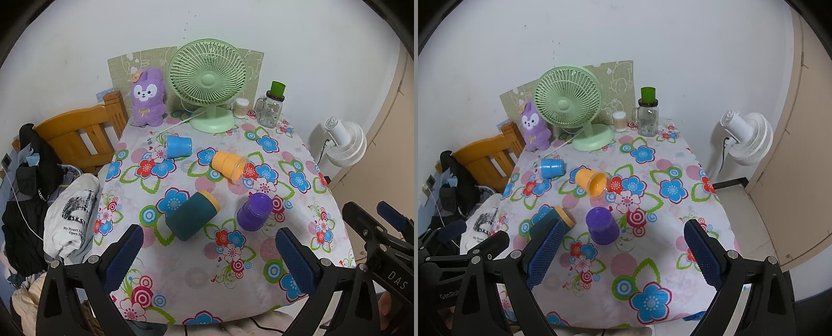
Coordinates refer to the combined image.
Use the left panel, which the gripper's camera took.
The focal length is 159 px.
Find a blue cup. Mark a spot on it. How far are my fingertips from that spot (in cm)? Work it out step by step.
Where the fingertips would meet: at (207, 221), depth ≈ 13.1 cm
Blue cup: at (179, 146), depth ≈ 42.9 cm
Ahead = object depth - fingertip depth = 42.9 - 13.1 = 29.8 cm
Right of the fingertips ≈ -8.1 cm
Down from the fingertips ≈ -12.6 cm
Straight-line distance = √(ahead² + right² + down²) = √(29.8² + (-8.1)² + (-12.6)²) = 33.4 cm
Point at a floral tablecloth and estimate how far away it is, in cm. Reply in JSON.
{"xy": [186, 279], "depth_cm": 27.7}
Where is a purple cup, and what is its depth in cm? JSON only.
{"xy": [254, 212], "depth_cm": 28.9}
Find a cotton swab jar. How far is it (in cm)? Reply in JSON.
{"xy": [241, 107], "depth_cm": 56.8}
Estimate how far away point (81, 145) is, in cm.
63.1
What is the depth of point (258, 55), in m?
0.450
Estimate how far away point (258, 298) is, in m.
0.251
